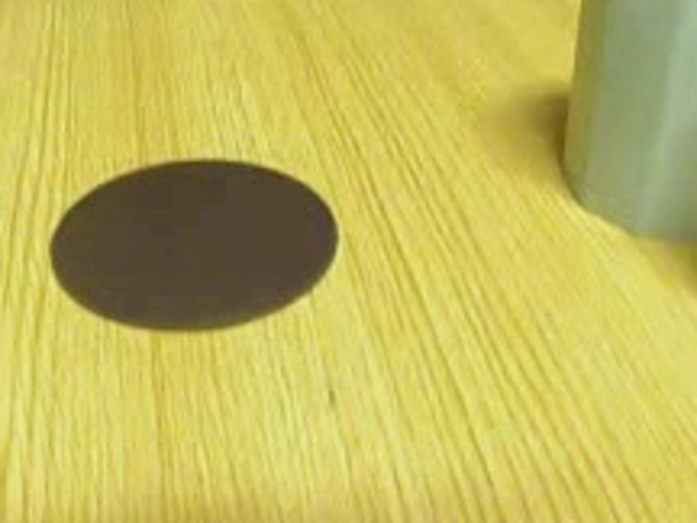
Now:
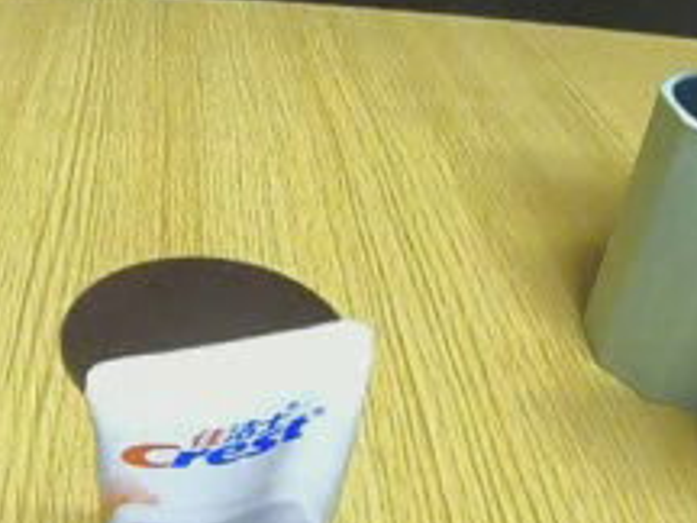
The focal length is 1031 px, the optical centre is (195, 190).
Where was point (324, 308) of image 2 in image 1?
[307, 201]
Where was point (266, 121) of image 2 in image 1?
[228, 32]
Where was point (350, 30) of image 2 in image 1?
out of view
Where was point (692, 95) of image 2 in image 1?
out of view
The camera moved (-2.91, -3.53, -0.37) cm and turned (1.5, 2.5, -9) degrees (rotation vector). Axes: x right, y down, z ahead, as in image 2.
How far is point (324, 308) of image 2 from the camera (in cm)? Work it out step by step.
In image 1: (307, 201)
Lens distortion: too large to triangulate
Depth by eye ≈ 38.4 cm
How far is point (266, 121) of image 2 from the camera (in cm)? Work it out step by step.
In image 1: (228, 32)
Lens distortion: too large to triangulate
Depth by eye ≈ 52.9 cm
